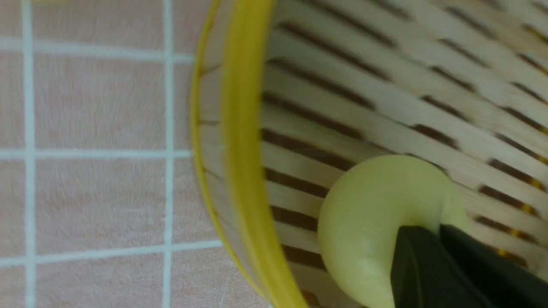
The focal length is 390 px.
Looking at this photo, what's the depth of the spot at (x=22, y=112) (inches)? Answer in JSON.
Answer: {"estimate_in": 5.6}
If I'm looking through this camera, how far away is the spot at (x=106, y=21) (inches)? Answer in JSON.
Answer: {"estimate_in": 5.9}
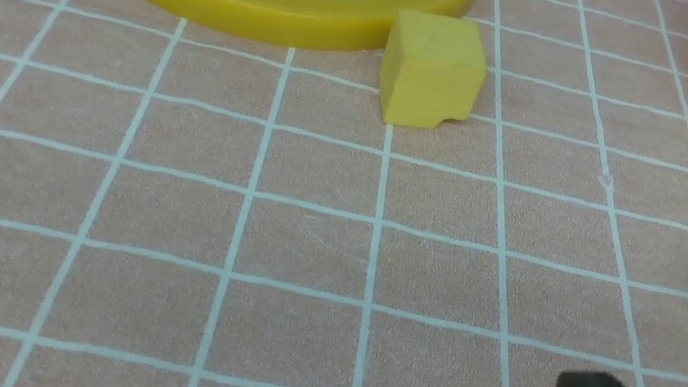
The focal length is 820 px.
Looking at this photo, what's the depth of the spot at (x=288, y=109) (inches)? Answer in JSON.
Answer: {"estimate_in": 13.2}
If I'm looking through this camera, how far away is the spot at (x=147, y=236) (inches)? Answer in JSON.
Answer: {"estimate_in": 10.7}
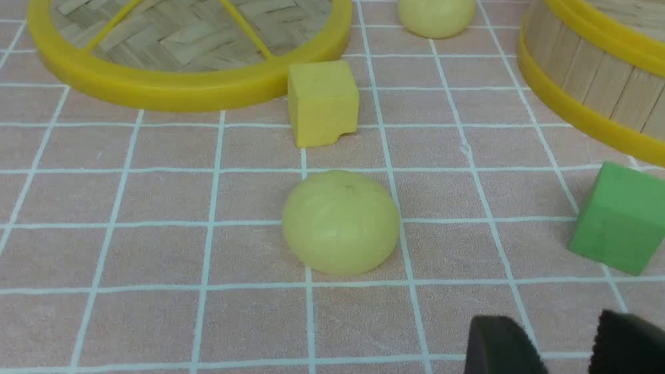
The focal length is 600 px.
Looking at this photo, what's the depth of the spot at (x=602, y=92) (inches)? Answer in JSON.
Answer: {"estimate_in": 14.0}
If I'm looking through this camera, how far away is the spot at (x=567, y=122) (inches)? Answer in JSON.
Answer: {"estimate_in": 14.9}
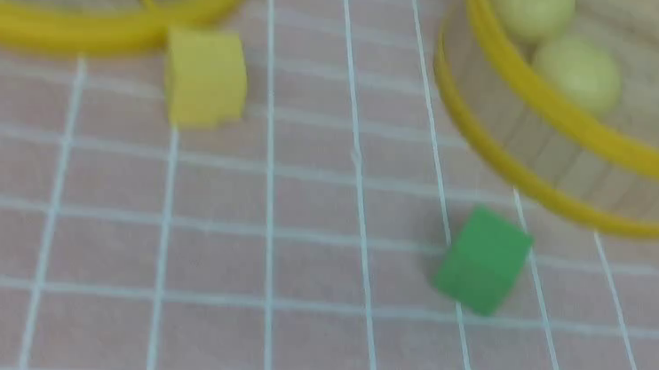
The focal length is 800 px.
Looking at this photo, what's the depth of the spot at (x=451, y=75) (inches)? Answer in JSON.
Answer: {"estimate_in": 18.8}
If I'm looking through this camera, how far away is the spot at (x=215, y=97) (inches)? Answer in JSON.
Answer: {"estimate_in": 16.2}
